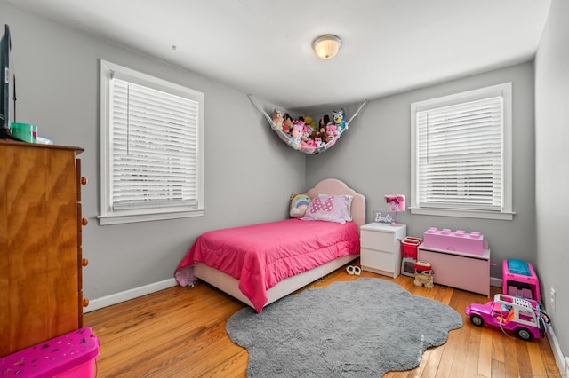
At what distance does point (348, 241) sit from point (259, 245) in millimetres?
1490

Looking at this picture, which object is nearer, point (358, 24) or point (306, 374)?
point (306, 374)

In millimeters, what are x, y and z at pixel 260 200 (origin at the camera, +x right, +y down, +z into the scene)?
(-357, 175, 3576)

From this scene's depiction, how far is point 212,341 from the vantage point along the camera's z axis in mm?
1734

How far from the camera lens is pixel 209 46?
2262 mm

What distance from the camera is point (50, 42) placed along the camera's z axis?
193cm

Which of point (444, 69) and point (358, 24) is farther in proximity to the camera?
point (444, 69)

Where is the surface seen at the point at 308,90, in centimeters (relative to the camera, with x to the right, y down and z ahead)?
(31, -132, 327)

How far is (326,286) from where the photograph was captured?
105 inches

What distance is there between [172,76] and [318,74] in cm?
160

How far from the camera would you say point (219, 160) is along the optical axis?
120 inches

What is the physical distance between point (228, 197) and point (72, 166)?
2107 millimetres

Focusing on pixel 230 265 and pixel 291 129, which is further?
pixel 291 129

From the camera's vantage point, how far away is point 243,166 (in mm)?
3332

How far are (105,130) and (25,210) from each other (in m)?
1.44

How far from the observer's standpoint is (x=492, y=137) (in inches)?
106

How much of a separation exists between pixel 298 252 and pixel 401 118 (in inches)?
90.6

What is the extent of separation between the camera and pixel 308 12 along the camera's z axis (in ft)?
5.95

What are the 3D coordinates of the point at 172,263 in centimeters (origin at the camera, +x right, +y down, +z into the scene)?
(-120, 80, 264)

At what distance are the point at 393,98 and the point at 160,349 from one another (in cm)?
371

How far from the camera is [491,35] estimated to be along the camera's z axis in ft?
6.73

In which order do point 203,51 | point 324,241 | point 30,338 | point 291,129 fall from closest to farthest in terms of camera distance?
point 30,338, point 203,51, point 324,241, point 291,129

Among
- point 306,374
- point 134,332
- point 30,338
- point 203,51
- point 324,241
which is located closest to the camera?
point 30,338
